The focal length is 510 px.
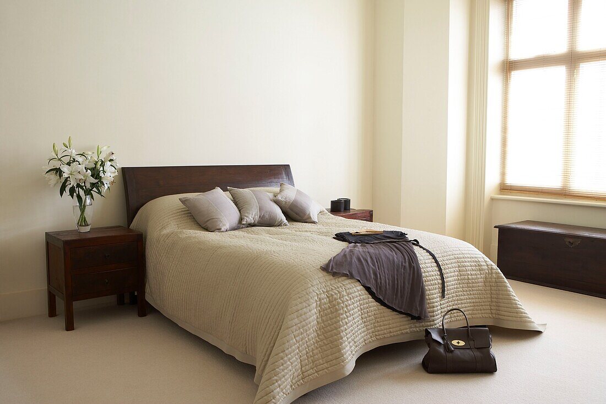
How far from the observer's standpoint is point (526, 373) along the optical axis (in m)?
2.61

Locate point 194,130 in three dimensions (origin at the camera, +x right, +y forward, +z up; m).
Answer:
(-0.89, 4.18, 0.58)

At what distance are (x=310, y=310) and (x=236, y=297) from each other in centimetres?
50

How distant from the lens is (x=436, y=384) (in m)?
2.49

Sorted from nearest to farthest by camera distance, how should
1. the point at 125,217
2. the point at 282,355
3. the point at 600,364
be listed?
the point at 282,355
the point at 600,364
the point at 125,217

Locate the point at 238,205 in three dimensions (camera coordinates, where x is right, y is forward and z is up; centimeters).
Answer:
(-47, 372, -3)

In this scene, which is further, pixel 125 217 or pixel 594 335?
pixel 125 217

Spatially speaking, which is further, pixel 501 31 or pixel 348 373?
pixel 501 31

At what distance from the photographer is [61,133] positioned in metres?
3.53

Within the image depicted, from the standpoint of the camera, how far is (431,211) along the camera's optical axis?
5.23 metres

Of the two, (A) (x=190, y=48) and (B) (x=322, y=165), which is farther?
(B) (x=322, y=165)

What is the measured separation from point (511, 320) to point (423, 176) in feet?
7.70

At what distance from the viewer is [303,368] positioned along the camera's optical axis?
2.28 meters

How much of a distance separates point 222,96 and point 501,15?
3.03 m

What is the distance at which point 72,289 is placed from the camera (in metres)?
3.18

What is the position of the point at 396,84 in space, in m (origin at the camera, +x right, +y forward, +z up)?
(0.97, 5.25, 1.21)

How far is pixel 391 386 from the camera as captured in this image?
8.14ft

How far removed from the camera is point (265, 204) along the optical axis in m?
3.76

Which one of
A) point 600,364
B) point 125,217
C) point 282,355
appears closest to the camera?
point 282,355

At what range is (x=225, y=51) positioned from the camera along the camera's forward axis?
431cm

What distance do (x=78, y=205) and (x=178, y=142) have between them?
3.15ft

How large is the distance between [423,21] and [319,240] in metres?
3.03

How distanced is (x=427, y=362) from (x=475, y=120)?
3.31 meters
